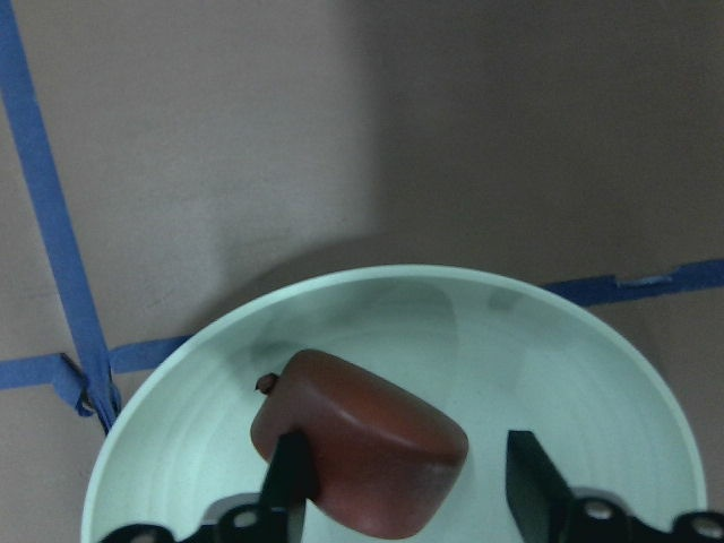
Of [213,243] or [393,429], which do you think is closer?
[393,429]

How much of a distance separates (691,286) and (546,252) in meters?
0.05

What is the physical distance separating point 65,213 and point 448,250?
12.0cm

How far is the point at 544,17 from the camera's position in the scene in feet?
0.51

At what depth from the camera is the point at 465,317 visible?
16.4 centimetres

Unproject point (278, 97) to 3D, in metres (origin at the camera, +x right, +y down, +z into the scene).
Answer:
(-0.026, -0.052, 0.157)

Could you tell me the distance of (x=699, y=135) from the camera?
16.6 centimetres

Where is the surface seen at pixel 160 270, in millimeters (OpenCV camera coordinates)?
(-65, -1, 167)

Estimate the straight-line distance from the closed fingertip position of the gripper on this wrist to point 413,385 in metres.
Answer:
0.03

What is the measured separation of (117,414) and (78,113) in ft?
0.32

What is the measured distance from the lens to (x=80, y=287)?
0.17 meters

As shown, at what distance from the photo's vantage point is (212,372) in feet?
0.53

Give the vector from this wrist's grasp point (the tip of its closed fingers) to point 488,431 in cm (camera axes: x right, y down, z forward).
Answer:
(3.0, -0.3, 2.2)

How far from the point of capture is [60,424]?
6.99 inches

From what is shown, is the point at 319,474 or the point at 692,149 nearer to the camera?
the point at 319,474

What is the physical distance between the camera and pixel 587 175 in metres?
0.17

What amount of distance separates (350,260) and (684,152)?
112 mm

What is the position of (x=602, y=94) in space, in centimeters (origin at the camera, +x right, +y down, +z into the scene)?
(7.3, -5.5, 16.1)

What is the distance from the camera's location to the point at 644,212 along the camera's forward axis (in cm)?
17.0

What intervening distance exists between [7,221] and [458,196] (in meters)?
0.14

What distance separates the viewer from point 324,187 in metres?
0.16

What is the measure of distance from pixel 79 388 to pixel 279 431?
3.03 inches

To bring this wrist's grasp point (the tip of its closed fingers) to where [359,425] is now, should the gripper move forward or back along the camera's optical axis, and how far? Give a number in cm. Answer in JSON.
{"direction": "back", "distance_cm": 2.1}

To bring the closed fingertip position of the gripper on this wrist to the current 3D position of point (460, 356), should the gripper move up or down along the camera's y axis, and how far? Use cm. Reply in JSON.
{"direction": "up", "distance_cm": 3.0}
